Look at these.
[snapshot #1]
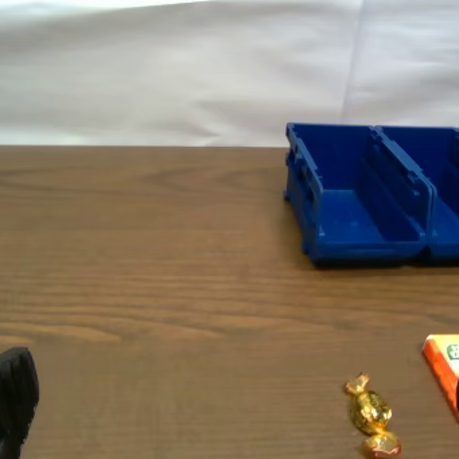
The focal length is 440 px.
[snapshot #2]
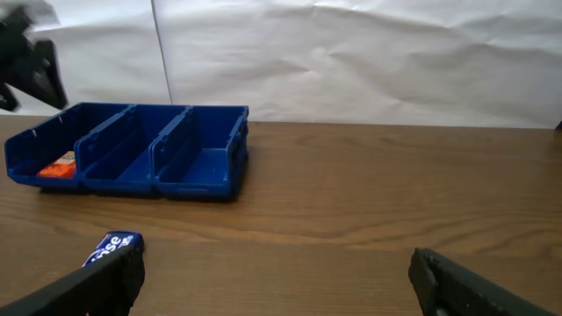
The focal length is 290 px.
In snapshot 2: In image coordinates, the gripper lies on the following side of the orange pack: right.
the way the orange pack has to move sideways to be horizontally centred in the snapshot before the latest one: left.
